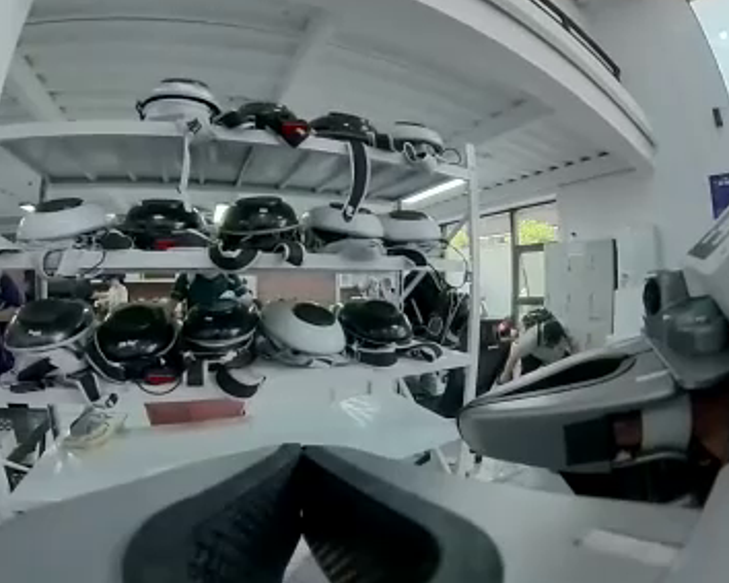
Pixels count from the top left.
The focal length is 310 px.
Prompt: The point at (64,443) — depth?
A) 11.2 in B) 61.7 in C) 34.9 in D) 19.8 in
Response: C)

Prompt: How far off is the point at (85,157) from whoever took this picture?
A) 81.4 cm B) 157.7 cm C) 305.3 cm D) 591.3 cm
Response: A)

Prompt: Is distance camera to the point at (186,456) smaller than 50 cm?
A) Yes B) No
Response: B)

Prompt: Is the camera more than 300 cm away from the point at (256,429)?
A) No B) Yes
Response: A)

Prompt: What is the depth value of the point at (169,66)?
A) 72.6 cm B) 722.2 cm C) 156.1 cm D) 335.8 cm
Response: C)

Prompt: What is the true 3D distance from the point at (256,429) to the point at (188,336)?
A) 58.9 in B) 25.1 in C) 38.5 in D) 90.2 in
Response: B)

